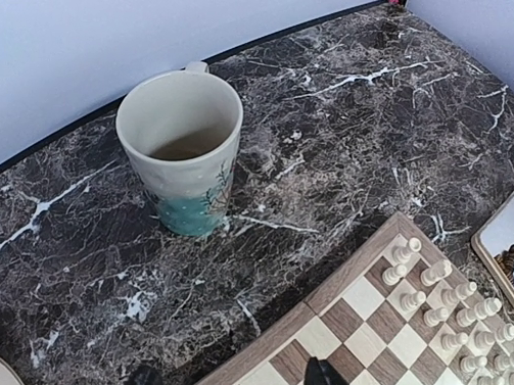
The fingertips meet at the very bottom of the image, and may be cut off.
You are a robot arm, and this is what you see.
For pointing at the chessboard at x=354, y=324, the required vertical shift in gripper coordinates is down.
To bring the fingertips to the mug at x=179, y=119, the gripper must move 0.045 m to the left, 0.024 m up and 0.237 m forward.
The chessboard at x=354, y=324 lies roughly 0.219 m from the fingertips.
